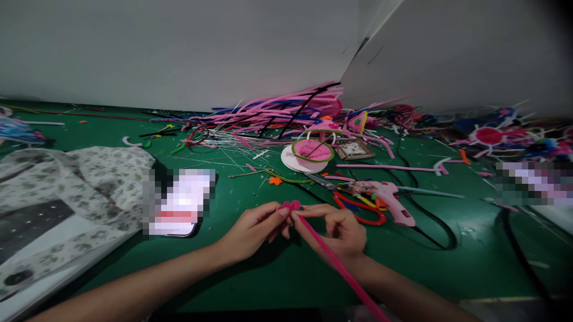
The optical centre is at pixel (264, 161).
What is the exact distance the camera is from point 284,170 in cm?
34.0

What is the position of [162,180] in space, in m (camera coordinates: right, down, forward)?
(-0.214, 0.053, 0.292)

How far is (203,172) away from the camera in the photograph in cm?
37.2

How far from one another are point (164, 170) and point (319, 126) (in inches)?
15.64

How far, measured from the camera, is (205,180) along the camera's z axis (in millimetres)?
367

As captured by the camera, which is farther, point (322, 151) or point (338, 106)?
point (338, 106)

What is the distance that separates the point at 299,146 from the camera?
1.143 feet

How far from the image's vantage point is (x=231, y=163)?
1.126ft

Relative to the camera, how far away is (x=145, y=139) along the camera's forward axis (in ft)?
1.239

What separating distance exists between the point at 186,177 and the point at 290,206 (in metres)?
0.260

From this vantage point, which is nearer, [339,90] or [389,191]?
[389,191]

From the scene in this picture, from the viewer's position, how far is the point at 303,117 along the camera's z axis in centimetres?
50.3

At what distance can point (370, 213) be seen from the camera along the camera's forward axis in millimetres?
274

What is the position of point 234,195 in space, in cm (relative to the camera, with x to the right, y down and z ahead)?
(-6.2, 9.1, 28.5)

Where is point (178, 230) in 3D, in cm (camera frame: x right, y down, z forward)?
(-14.2, 14.9, 22.8)

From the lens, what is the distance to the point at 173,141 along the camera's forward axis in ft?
1.272

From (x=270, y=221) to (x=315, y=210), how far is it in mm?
65

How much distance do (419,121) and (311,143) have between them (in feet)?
1.943

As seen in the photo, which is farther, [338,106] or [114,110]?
[114,110]

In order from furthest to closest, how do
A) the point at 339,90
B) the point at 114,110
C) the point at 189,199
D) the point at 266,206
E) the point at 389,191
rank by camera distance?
the point at 114,110 → the point at 339,90 → the point at 189,199 → the point at 389,191 → the point at 266,206

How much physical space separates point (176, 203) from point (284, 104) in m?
0.462

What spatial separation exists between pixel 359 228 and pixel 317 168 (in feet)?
0.647

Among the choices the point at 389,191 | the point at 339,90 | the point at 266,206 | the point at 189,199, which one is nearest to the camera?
the point at 266,206
